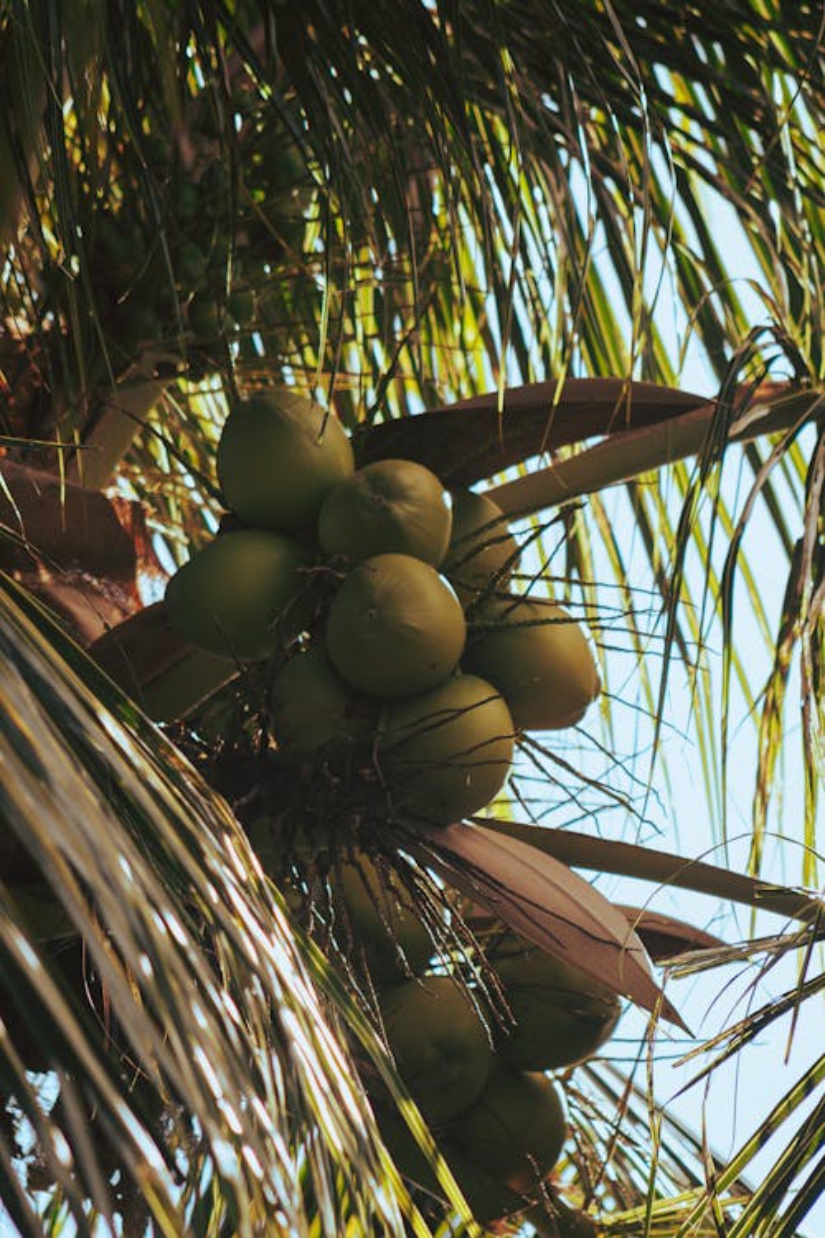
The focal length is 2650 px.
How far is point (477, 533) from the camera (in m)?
3.576
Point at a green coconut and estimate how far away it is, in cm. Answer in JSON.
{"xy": [436, 1044], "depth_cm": 361.2}
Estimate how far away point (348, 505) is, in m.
3.416
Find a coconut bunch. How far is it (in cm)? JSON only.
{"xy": [375, 614], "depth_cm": 331.6}
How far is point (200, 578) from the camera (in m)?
3.408
